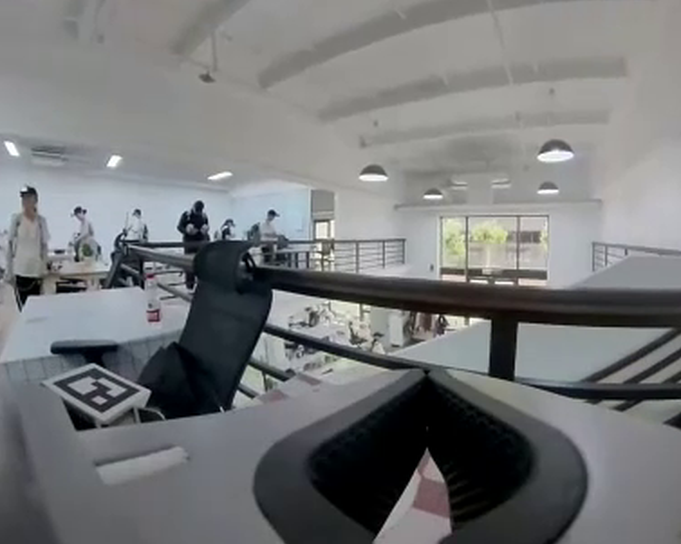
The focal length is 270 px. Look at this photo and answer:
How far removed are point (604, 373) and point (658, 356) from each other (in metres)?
0.45

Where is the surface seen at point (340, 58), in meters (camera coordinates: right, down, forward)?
(-0.168, -2.700, 2.962)

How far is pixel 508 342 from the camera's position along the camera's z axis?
0.50 meters

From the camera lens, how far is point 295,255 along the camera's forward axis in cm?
518.8

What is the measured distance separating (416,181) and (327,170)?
192.3 cm

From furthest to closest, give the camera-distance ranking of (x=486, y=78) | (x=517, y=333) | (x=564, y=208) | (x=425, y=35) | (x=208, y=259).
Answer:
1. (x=564, y=208)
2. (x=486, y=78)
3. (x=425, y=35)
4. (x=208, y=259)
5. (x=517, y=333)

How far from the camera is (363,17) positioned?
232.7 centimetres

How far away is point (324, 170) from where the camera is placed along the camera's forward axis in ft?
15.43

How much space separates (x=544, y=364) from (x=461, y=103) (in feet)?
12.52

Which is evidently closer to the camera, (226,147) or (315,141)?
(226,147)

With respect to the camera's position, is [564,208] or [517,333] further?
[564,208]

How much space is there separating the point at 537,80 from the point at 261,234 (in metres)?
5.10

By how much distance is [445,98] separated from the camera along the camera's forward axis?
3.35m

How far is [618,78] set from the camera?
1752 millimetres

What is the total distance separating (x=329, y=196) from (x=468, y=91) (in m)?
3.12

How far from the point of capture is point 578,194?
12.012 feet

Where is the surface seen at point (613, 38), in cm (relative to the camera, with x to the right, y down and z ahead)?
(293.4, -268.8, 136.9)

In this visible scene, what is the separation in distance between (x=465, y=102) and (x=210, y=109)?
3.69 m

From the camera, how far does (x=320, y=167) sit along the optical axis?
15.291 ft

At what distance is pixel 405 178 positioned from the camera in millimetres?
5393

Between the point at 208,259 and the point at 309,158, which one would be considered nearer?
the point at 208,259

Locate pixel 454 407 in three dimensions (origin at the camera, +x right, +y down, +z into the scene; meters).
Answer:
(0.035, 0.047, 0.084)

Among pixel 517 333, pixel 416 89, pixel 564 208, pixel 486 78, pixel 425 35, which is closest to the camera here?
pixel 517 333
